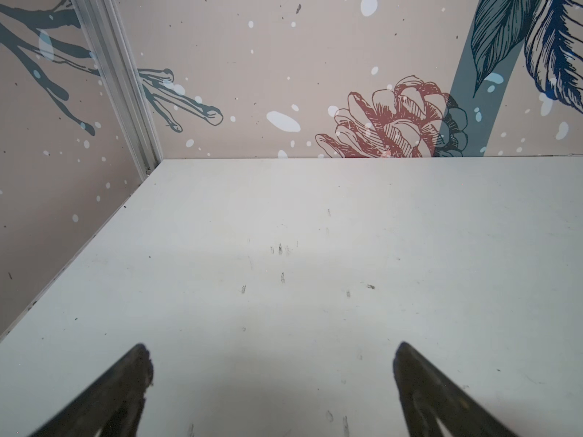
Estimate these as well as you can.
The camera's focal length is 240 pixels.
| the spot at column 201, row 287 depth from viewpoint | 23.7 cm |
| the spot at column 241, row 20 distance from lens | 36.6 cm |
| point-to-point distance the spot at column 111, row 15–the spot at column 351, row 406 | 53.7 cm |
| the spot at column 115, row 120 depth (from camera) | 39.7 cm |
| Distance (the spot at column 115, row 120, the spot at column 241, row 20) | 26.3 cm |
| nearer of the spot at column 111, row 15 and the spot at column 351, row 406 | the spot at column 351, row 406 |
| the spot at column 363, row 354 distance from lens | 19.7 cm |
| camera range to the spot at column 230, row 98 | 42.7 cm |
